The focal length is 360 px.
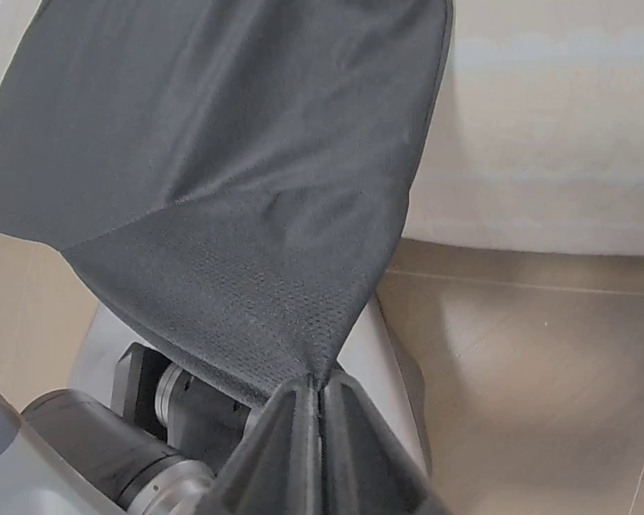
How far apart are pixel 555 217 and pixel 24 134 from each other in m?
0.513

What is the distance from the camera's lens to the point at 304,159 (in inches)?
6.81

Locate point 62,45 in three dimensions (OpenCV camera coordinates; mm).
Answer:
(-310, -238, 318)

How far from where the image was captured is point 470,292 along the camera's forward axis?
0.524 metres

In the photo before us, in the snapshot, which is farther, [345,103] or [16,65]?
[16,65]

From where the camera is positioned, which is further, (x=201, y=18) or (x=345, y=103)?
(x=201, y=18)

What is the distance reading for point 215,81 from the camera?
18.8 cm

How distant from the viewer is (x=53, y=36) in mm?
339

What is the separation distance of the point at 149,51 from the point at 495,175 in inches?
10.59

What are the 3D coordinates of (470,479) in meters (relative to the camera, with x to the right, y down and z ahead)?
(0.212, 0.325, 0.475)

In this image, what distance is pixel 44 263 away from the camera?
991mm

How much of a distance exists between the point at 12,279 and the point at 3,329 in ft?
0.625

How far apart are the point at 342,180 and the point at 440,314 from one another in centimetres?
43.1

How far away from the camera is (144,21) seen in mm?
252

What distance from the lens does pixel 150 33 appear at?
0.243 meters

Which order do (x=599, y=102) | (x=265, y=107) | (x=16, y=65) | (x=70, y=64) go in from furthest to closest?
(x=16, y=65), (x=70, y=64), (x=265, y=107), (x=599, y=102)

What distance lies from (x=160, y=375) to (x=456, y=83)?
1.658 feet

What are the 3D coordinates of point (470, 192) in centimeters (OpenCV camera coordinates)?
(9.5, -3.9, 21.8)

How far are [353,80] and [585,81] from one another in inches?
4.48

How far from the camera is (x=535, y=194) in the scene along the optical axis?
198 mm

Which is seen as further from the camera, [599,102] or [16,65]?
[16,65]

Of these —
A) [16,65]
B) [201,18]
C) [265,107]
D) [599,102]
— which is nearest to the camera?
[599,102]

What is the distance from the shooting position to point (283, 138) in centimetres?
18.1
